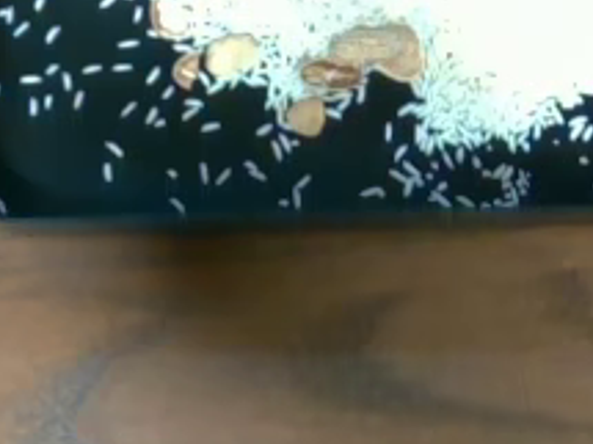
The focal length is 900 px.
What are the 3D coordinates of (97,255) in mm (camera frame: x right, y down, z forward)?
(-65, 11, 293)

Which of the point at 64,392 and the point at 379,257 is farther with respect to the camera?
the point at 379,257

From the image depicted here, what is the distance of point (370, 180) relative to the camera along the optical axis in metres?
0.312

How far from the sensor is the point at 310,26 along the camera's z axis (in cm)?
32.1

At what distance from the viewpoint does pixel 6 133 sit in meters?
0.297

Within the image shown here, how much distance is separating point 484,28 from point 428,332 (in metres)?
0.105

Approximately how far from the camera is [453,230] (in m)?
0.315

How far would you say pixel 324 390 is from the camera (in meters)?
0.294

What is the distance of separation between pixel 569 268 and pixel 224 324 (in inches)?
4.43

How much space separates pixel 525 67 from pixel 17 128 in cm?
17.1

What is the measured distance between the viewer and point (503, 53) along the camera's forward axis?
0.330 meters

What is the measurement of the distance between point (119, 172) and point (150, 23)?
0.180ft

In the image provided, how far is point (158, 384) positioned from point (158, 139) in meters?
0.083

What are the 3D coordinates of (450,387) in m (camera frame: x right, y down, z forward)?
(0.047, 0.053, 0.301)

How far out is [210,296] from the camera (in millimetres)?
296

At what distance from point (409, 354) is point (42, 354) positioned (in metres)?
0.118

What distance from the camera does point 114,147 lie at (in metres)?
0.301

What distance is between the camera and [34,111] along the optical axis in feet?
0.985

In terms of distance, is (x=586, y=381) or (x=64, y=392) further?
(x=586, y=381)

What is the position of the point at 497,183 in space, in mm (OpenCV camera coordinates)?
(62, -12, 319)
